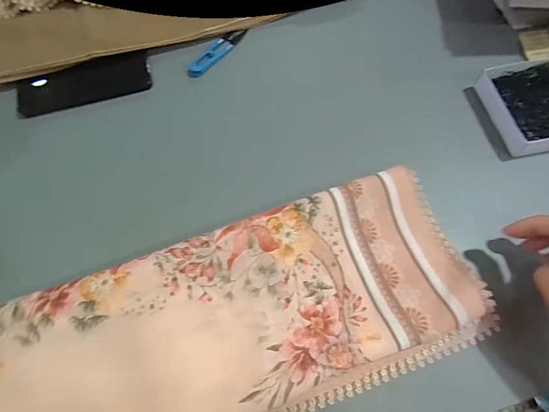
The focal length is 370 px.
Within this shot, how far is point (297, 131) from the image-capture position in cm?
49.7

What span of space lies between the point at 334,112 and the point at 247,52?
0.457 ft

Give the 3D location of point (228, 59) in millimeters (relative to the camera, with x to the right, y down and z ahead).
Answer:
(-61, -192, 484)

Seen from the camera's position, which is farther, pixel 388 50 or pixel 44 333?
pixel 388 50

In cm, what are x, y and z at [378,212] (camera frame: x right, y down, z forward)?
(10.7, 0.7, 38.9)

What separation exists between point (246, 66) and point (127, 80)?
0.15 m

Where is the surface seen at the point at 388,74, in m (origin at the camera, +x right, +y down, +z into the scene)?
(0.143, -0.167, 0.477)

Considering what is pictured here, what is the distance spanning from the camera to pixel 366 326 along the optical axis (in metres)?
0.34

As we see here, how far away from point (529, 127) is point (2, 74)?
0.64 m

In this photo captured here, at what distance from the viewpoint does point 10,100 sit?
0.45 metres

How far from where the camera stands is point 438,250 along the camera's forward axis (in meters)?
0.38

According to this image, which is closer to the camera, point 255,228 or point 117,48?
point 255,228

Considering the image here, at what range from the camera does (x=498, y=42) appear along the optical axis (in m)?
0.50

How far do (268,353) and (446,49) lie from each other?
17.24 inches

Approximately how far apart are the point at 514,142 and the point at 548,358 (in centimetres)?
22.0

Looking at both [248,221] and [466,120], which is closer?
[248,221]

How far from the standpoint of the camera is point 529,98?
446 millimetres

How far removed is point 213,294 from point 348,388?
147mm

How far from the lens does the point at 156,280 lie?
0.35 metres

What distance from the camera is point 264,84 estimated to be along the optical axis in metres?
0.49

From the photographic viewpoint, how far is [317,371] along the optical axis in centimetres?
32.3
